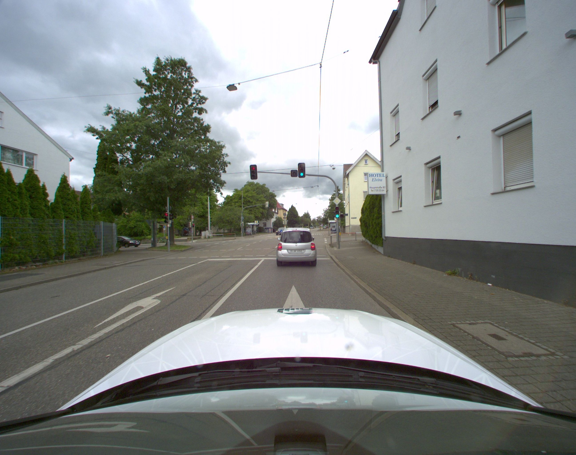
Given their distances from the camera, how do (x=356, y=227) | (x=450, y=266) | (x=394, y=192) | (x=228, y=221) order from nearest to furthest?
1. (x=450, y=266)
2. (x=394, y=192)
3. (x=356, y=227)
4. (x=228, y=221)

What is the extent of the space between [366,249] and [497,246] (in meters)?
9.07

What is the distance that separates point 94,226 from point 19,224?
380cm

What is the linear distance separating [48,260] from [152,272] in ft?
22.2

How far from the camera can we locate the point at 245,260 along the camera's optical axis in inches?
423

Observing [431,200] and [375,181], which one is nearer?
[431,200]

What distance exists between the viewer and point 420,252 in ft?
24.8

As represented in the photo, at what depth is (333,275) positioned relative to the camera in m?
6.93

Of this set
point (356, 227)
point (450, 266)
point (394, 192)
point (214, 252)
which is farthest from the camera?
point (356, 227)

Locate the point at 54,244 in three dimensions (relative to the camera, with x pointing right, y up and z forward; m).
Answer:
(-11.44, -0.86, 10.38)

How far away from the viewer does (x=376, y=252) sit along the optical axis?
1159 cm

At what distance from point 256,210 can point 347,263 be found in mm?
48605

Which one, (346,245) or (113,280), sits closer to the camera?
(113,280)

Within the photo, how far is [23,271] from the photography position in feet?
28.3

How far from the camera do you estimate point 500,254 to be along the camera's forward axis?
15.5 ft

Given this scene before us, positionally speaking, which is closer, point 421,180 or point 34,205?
point 421,180

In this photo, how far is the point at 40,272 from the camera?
8334 mm

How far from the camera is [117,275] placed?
310 inches

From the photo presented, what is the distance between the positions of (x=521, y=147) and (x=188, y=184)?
71.1ft

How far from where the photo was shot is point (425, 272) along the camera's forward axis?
21.2 feet

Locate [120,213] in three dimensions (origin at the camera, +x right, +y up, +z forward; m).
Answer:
(-15.31, 1.10, 19.20)

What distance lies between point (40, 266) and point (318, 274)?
12314 mm

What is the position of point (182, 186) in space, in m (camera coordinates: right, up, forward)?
(-11.54, 4.17, 22.71)
